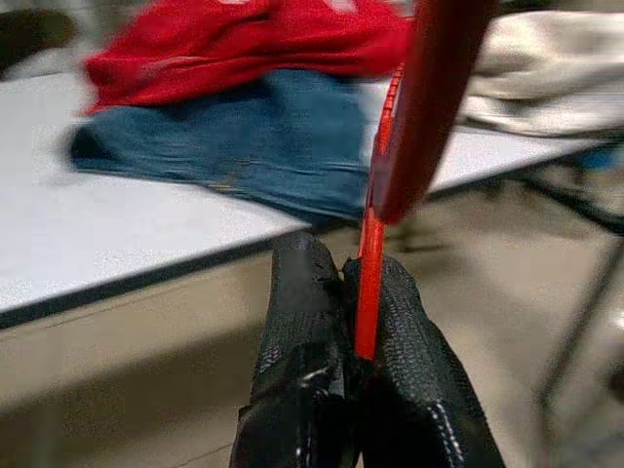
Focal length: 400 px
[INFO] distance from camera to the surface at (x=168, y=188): 34.7 centimeters.
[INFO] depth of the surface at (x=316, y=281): 7.2 centimeters.
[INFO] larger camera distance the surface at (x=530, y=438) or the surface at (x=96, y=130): The surface at (x=530, y=438).
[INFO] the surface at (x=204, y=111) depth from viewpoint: 38.9 centimeters.
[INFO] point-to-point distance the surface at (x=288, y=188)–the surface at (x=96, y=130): 21.0 centimeters.
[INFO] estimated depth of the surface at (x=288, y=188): 30.3 centimeters.
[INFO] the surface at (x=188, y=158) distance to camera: 36.3 centimeters.
